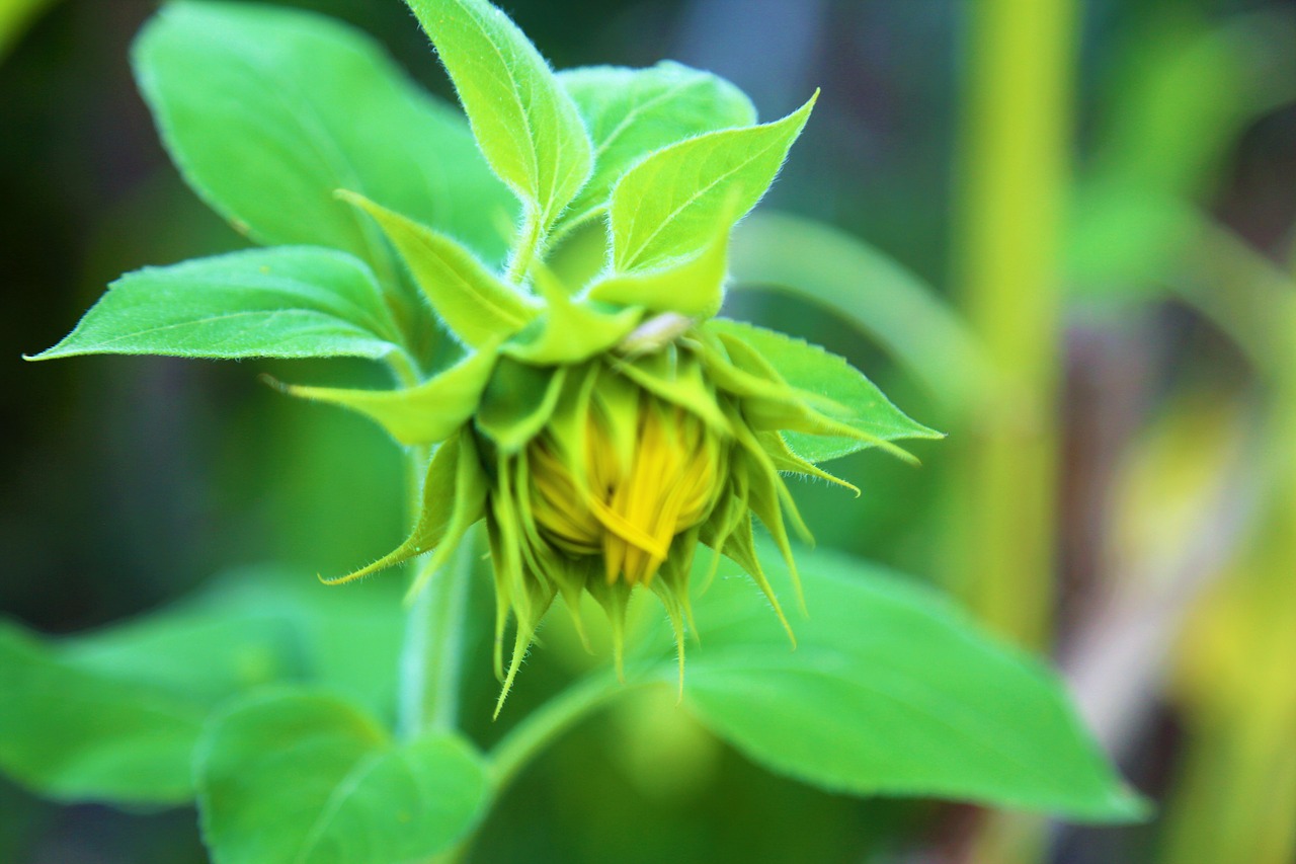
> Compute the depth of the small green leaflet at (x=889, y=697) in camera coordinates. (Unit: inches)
13.9 in
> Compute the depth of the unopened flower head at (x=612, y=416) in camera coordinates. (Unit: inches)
10.2 in
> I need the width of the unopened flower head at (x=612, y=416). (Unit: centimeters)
8.2 cm
